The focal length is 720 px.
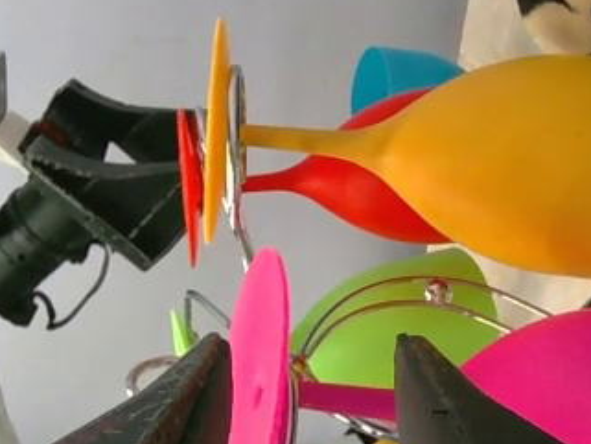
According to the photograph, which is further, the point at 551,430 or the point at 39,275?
the point at 39,275

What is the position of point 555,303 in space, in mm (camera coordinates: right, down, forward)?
(224, 70, 610)

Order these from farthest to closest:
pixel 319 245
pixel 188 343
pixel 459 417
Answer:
1. pixel 319 245
2. pixel 188 343
3. pixel 459 417

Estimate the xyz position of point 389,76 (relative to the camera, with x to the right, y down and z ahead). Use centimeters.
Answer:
(7.1, -10.9, 54.5)

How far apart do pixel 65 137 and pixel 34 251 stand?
3.02 inches

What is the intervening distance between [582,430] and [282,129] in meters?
0.14

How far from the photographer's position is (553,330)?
0.670 feet

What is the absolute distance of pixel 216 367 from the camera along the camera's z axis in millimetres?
123

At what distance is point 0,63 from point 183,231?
0.15 meters

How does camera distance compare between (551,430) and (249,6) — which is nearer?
(551,430)

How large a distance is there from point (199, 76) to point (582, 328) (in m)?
0.62

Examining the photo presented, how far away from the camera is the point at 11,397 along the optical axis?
2.837 ft

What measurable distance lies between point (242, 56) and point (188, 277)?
26.5 centimetres

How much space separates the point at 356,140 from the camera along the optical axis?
24.9 centimetres

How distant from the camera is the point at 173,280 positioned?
0.86 metres

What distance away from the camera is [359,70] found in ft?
1.99

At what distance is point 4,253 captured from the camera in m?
0.47

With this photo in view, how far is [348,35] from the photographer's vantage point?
790mm

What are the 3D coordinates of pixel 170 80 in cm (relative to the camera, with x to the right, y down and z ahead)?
(-13.0, -14.7, 76.5)

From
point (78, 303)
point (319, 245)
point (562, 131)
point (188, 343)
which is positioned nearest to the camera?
point (562, 131)

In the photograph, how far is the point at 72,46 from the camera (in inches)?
28.74

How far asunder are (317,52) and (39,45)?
282 millimetres

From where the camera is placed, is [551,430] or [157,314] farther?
[157,314]
